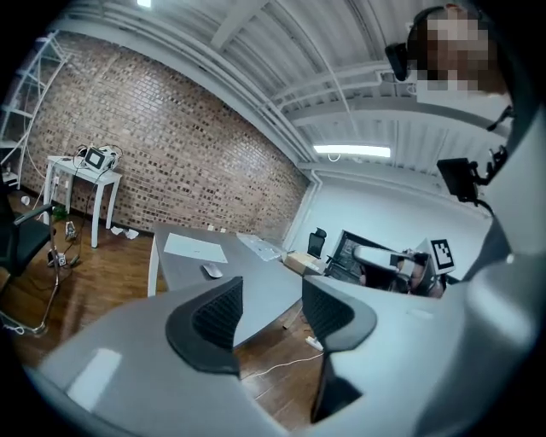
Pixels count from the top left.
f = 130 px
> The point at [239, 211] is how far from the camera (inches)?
That's 95.7 inches.
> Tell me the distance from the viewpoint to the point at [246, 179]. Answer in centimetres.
Looks like 231.6 centimetres.
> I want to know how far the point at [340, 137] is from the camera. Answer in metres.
Depth: 2.213 metres.
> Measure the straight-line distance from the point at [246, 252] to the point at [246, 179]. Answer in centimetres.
Just about 174.0 centimetres.
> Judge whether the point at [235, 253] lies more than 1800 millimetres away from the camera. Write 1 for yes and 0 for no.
0
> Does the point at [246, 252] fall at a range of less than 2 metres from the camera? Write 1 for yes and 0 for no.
1
